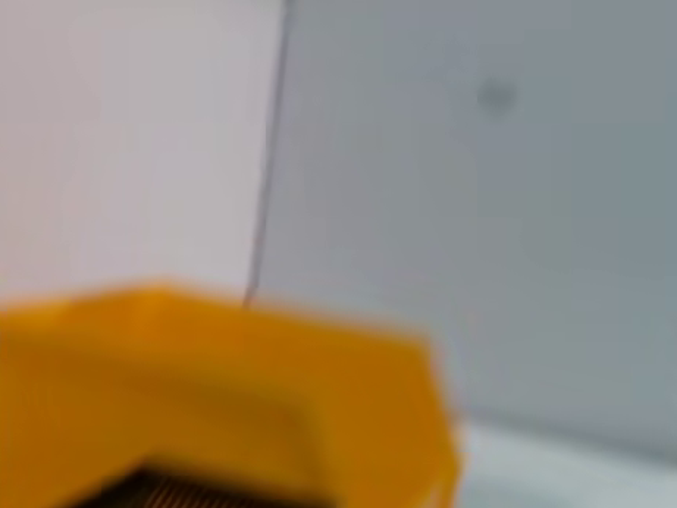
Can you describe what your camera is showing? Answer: A blurry, angular orange-yellow object with a dark area at its lower edge fills the bottom left, in front of plain pale and grey surfaces divided by a thin dark line.
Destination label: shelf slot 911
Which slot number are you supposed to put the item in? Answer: It should go in shelf slot 911.
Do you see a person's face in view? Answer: No, there isn't one.
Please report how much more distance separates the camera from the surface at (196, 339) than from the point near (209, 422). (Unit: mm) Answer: 148 mm
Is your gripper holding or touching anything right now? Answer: I can't make out anything clearly being held or touched, as the view is too blurry to tell what the closest object is.
